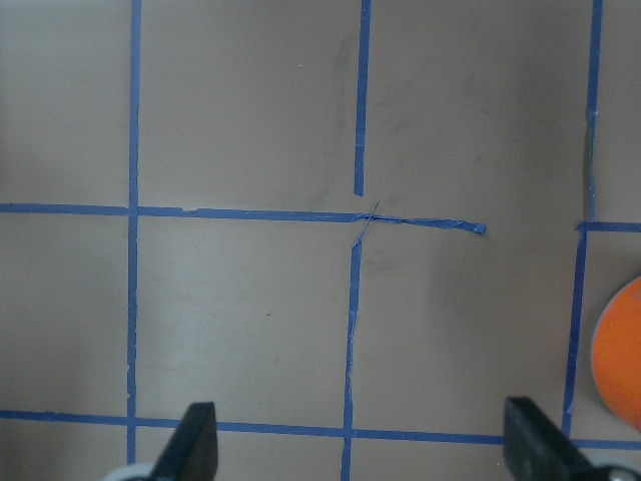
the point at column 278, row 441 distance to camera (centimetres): 52.5
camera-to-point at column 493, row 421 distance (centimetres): 51.2
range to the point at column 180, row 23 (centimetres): 49.0
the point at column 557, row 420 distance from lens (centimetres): 50.9
